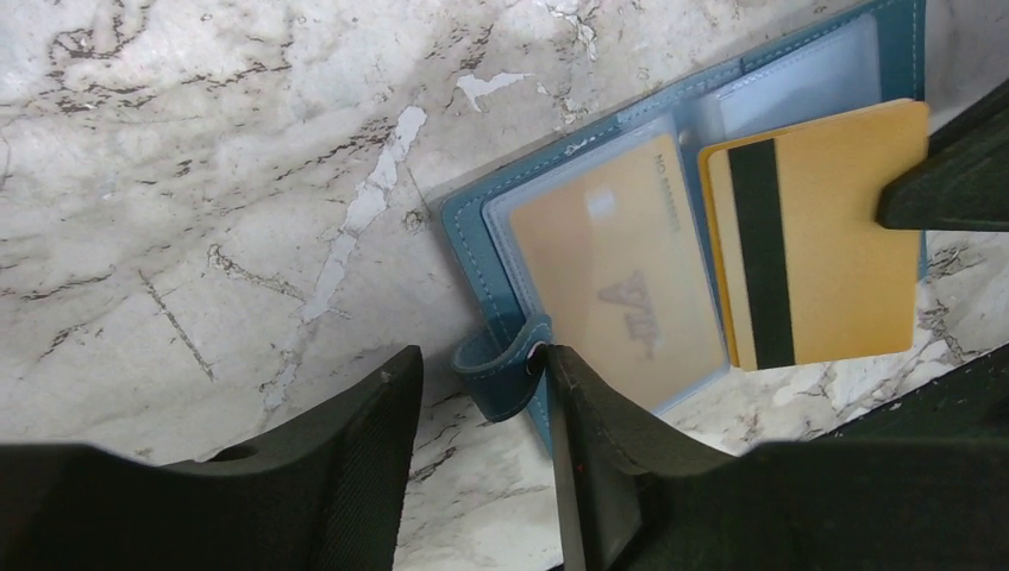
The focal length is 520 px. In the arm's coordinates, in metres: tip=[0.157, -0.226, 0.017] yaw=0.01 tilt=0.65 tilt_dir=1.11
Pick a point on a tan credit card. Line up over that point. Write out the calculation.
Tan credit card: at (603, 232)
Where the gripper would land: (484, 356)
Error right in the picture ≈ 0.036 m
Error up in the picture ≈ 0.034 m
Picture right, in the arm's axes = (cos(yaw), sin(yaw)) = (cos(0.01), sin(0.01)) = (1.000, 0.010)
Picture up, in the arm's axes = (-sin(yaw), cos(yaw)) = (-0.010, 1.000)
Move = error right × picture right + error up × picture up = 0.036 × (1.000, 0.010) + 0.034 × (-0.010, 1.000) = (0.036, 0.034) m
Goal = tip + move = (0.157, -0.226) + (0.036, 0.034) = (0.193, -0.192) m
Length of the move = √(0.036² + 0.034²) = 0.050 m
Lined up already (within 0.02 m)? 0.050 ≥ 0.02, so no
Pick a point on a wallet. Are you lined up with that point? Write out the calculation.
Wallet: at (765, 89)
Where the gripper would land: (484, 356)
Error right in the picture ≈ 0.085 m
Error up in the picture ≈ 0.074 m
Picture right, in the arm's axes = (cos(yaw), sin(yaw)) = (cos(0.01), sin(0.01)) = (1.000, 0.010)
Picture up, in the arm's axes = (-sin(yaw), cos(yaw)) = (-0.010, 1.000)
Move = error right × picture right + error up × picture up = 0.085 × (1.000, 0.010) + 0.074 × (-0.010, 1.000) = (0.084, 0.075) m
Goal = tip + move = (0.157, -0.226) + (0.084, 0.075) = (0.241, -0.151) m
Length of the move = √(0.084² + 0.075²) = 0.113 m
Lined up (within 0.02 m)? 0.113 ≥ 0.02, so no
